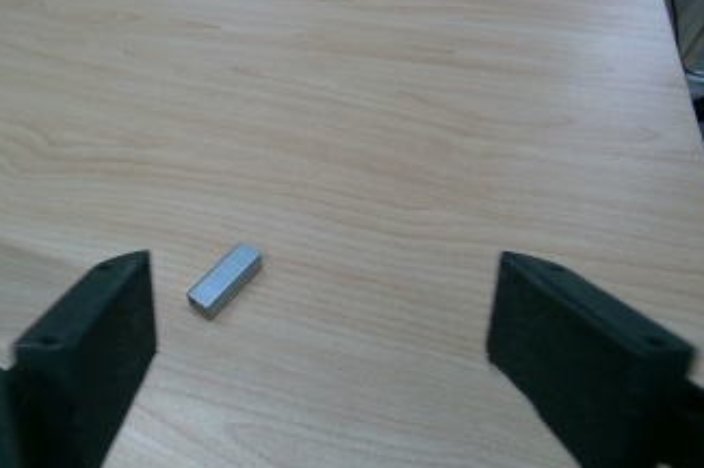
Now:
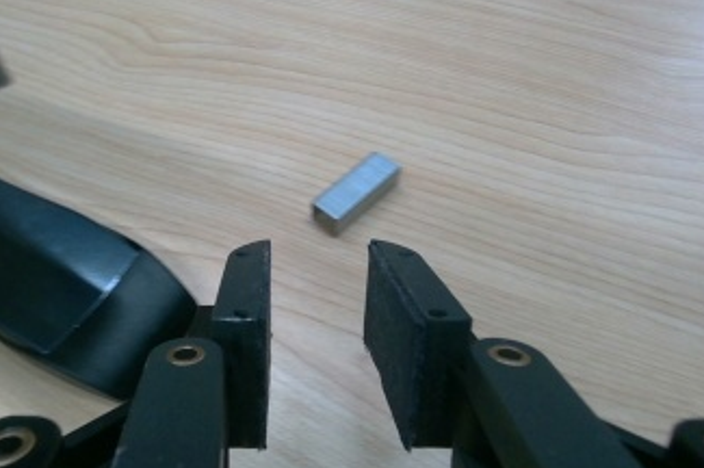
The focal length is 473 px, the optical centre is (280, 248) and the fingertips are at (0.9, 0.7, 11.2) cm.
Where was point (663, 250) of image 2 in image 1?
[466, 304]
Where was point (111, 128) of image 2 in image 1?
[11, 235]
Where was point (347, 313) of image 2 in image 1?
[220, 387]
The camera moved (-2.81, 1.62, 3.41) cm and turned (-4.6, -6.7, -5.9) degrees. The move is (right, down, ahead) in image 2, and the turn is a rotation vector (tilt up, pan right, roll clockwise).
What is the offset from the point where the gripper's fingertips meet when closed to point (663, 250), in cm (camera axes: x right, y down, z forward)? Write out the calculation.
Same point in image 1: (466, 304)
Lens distortion: small
Without the rotation = (466, 304) rotated by (4.6, 6.7, 5.9) degrees = (526, 290)
Disparity in x = 526 − 663 = -137 px
Pixels from centre = 526 − 280 = 246 px
Depth = (focal length × move right − pixels from centre × move ahead) / disparity = (473 × (-2.81) − 246 × 3.41) / (-137) = (-1329.13 − 838.86) / (-137) = -2167.99 / (-137) = 15.8 cm
Right of the camera ≈ 13.0 cm
Down from the camera ≈ 0.1 cm
From the fingertips = (right, down, depth) − fingertips = (13.0, 0.1, 15.8) − (0.9, 0.7, 11.2) = (12.1, -0.6, 4.6) cm
Between the fingers? no
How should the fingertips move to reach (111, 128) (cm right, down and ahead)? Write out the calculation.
Same point in image 1: (11, 235)
Lens distortion: small
Without the rotation = (11, 235) rotated by (4.6, 6.7, 5.9) degrees = (83, 175)
Disparity in y = 175 − 128 = 47 px
Pixels from centre = 175 − 248 = -73 px
Depth = (focal length × move down − pixels from centre × move ahead) / disparity = (473 × 1.62 − (-73) × 3.41) / 47 = (766.26 − (-248.93)) / 47 = 1015.19 / 47 = 21.6 cm
Right of the camera = (x − centre x) × depth / focal length = (111 − 280) × 21.6 / 473 = -7.7 cm
Down from the camera = (y − centre y) × depth / focal length = (128 − 248) × 21.6 / 473 = -5.5 cm
From the fingertips = (right, down, depth) − fingertips = (-7.7, -5.5, 21.6) − (0.9, 0.7, 11.2) = (-8.6, -6.2, 10.4) cm
Between the fingers? no
